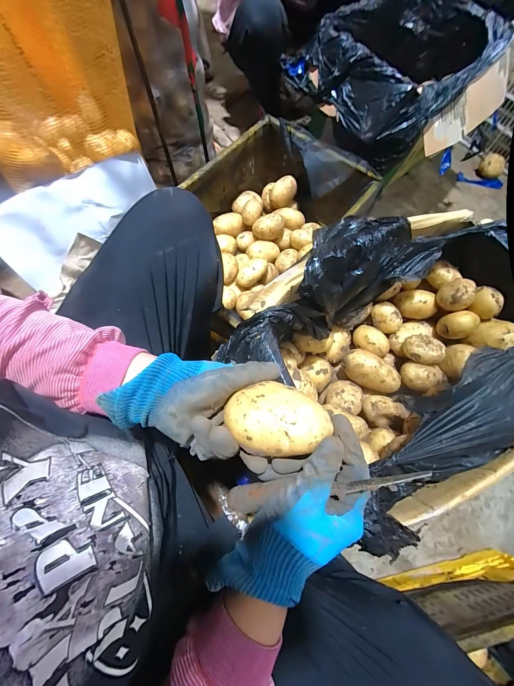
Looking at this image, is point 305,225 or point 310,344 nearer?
point 310,344

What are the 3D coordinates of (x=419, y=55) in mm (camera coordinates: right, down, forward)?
(517, -913, 891)

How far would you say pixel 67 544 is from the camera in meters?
0.18

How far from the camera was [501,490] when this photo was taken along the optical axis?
0.68 meters

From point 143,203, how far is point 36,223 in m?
0.50

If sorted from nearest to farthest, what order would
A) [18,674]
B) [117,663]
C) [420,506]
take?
[18,674]
[117,663]
[420,506]

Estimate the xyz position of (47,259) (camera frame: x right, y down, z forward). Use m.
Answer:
(-0.551, -0.217, 0.726)

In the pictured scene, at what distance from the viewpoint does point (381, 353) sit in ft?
1.93

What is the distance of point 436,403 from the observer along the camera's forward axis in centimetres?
40.0

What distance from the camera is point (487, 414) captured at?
370mm

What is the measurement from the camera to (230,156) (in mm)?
775

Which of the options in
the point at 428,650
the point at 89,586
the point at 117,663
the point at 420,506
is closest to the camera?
the point at 89,586

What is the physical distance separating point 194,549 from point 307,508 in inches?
6.33

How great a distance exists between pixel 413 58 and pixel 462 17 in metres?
0.13

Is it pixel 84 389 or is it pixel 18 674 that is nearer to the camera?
pixel 18 674

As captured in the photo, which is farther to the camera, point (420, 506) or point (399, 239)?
point (399, 239)

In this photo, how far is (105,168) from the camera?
25.67 inches

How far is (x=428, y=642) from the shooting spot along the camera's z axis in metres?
0.24

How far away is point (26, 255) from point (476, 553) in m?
1.31

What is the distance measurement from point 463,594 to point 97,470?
0.73 meters

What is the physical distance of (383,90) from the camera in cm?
66.7

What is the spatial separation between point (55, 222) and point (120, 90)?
1.091 ft

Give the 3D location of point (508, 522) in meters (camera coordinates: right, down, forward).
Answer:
(0.615, 0.442, 0.657)
